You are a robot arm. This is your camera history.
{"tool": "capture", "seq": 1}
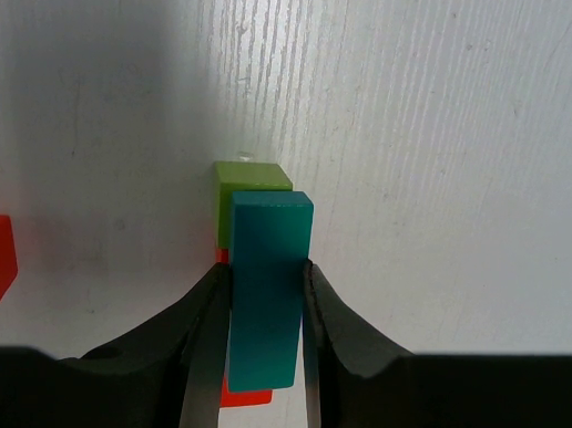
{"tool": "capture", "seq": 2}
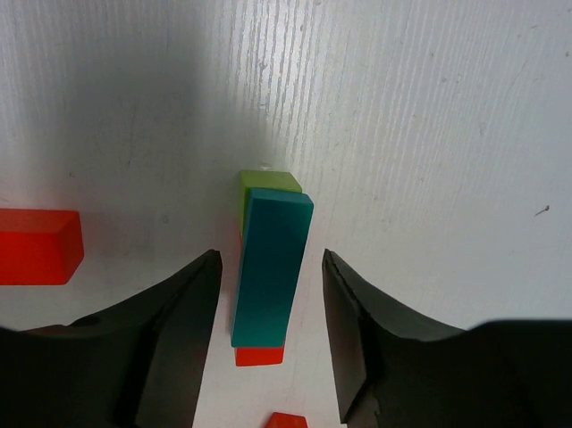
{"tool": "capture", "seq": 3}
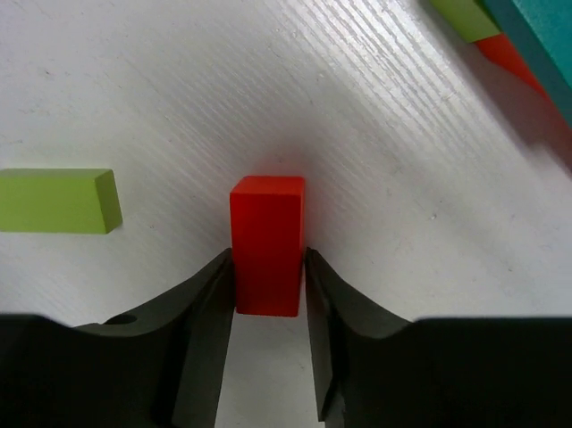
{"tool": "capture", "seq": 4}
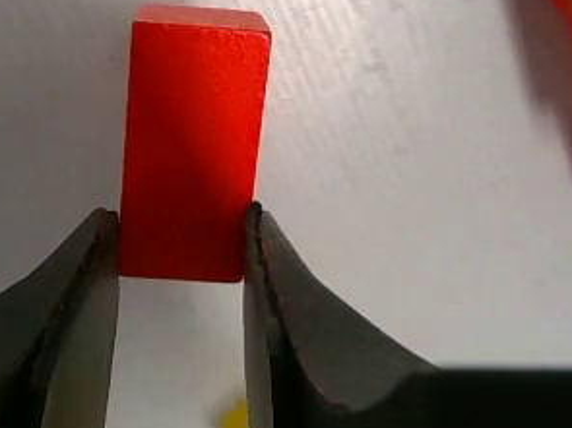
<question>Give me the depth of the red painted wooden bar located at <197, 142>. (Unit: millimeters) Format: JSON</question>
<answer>{"result_mm": 138}</answer>
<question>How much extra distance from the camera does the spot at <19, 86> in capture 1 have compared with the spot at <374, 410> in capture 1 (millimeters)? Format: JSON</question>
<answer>{"result_mm": 97}</answer>
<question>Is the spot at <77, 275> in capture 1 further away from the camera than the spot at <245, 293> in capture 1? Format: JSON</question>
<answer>{"result": true}</answer>
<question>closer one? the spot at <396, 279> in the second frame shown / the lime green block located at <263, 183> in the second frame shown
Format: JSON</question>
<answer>{"result": "lime green block located at <263, 183> in the second frame shown"}</answer>
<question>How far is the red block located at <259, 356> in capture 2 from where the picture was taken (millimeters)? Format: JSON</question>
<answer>{"result_mm": 182}</answer>
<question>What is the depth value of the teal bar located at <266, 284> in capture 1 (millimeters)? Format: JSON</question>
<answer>{"result_mm": 144}</answer>
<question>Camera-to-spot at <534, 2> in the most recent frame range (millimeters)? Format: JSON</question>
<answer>{"result_mm": 206}</answer>
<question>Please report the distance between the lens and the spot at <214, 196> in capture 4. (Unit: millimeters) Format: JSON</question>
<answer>{"result_mm": 143}</answer>
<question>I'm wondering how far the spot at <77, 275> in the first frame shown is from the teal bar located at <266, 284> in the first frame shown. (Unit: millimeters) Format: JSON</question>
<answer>{"result_mm": 80}</answer>
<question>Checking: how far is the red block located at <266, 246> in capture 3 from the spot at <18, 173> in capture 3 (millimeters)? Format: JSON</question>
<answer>{"result_mm": 109}</answer>
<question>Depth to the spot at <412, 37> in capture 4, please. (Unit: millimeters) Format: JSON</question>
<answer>{"result_mm": 203}</answer>
